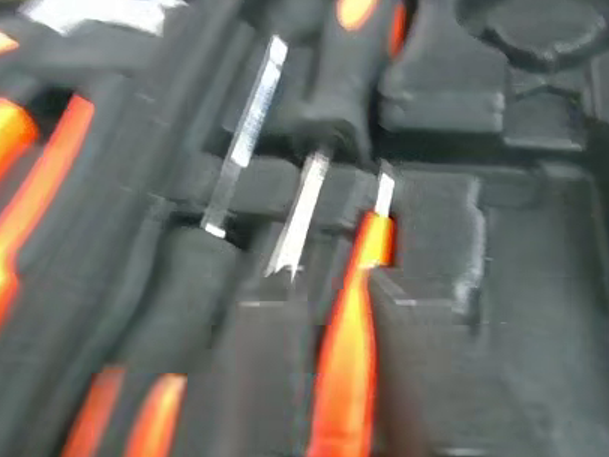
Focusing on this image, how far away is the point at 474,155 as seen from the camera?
0.553ft

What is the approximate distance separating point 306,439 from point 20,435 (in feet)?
0.232

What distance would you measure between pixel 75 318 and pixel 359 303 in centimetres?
6.4

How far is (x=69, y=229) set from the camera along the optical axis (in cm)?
14.3

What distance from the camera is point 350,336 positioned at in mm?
106

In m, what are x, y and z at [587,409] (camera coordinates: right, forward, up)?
(0.060, 0.126, -0.039)

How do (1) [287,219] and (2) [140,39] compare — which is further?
(2) [140,39]

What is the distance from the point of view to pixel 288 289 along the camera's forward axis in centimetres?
10.1

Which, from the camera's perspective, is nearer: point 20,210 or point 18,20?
point 20,210

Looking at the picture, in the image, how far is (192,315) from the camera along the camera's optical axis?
0.130 meters

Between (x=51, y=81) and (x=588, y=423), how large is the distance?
184 mm

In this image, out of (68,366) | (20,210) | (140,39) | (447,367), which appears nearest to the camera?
(447,367)

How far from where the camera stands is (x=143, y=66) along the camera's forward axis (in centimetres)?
19.2

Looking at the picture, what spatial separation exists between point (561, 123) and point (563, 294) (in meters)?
0.051

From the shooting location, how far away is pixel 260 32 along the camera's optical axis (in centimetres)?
20.6

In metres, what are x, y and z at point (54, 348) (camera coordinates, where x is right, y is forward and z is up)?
(-0.054, 0.125, -0.026)

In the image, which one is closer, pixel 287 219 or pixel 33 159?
pixel 287 219

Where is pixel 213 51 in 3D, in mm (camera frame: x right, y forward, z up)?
(-29, 190, 56)

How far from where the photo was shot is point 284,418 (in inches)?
2.82

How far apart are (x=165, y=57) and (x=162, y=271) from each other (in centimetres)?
8.6

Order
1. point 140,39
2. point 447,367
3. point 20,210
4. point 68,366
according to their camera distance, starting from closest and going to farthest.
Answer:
1. point 447,367
2. point 68,366
3. point 20,210
4. point 140,39

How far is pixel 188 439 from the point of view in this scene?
0.236 ft

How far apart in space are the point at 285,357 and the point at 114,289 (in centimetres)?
6.8
